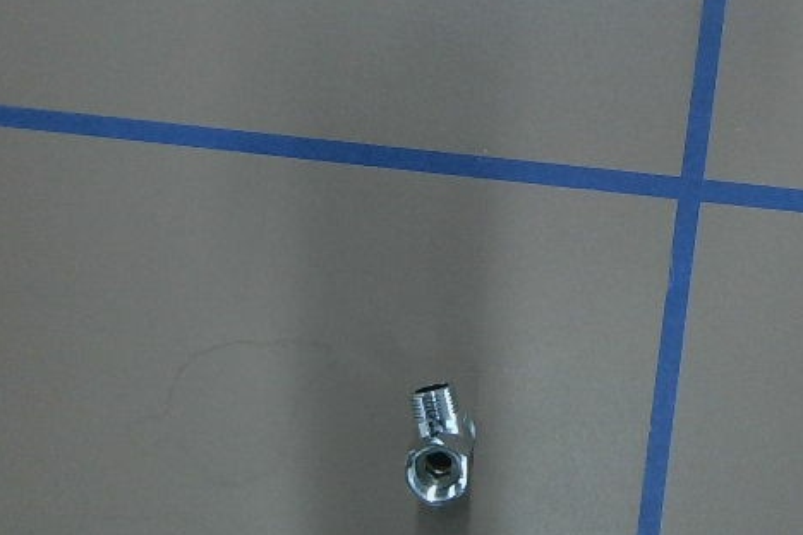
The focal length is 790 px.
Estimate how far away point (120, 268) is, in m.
0.376
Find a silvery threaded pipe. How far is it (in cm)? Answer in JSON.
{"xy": [440, 458], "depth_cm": 32.9}
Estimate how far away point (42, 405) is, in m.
0.382
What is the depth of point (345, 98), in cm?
36.5
